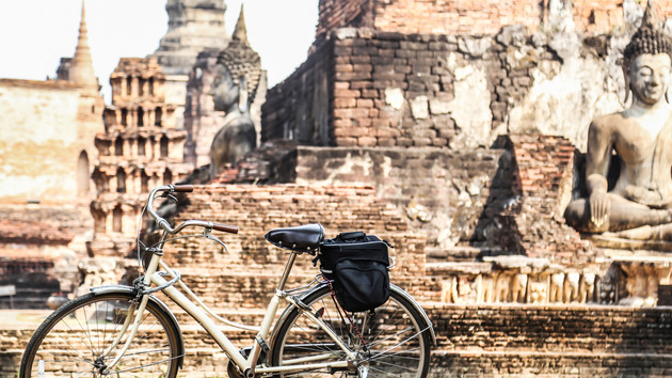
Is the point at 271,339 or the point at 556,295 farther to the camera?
the point at 556,295

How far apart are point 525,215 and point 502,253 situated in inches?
19.6

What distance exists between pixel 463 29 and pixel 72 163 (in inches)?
567

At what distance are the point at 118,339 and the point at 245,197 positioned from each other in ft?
19.4

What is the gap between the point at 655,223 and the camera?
11.9m

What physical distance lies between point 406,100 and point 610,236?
2866mm

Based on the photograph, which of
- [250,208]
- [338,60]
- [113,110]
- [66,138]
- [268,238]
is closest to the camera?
[268,238]

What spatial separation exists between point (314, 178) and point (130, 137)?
9.17 metres

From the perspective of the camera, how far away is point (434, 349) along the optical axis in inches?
272

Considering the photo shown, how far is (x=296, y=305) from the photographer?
4.45m

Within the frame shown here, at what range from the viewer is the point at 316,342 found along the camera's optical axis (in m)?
4.84

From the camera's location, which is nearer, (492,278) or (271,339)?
(271,339)

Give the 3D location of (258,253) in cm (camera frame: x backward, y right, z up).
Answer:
(-936, -68, -57)

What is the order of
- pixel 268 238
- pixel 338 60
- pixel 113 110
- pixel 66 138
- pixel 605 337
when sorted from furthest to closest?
pixel 66 138
pixel 113 110
pixel 338 60
pixel 605 337
pixel 268 238

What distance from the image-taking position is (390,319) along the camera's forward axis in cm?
502

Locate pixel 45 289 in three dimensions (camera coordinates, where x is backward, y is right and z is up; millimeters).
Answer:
(-22982, -6335, -2196)

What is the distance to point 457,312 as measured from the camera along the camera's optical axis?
7.14 m

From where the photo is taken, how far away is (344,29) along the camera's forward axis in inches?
501

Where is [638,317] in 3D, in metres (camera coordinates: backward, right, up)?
(-7.30, 2.07, -0.88)

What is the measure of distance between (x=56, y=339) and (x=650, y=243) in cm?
850

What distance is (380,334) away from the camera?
4.82 metres

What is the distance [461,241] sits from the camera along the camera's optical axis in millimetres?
12231

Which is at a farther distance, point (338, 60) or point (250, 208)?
point (338, 60)
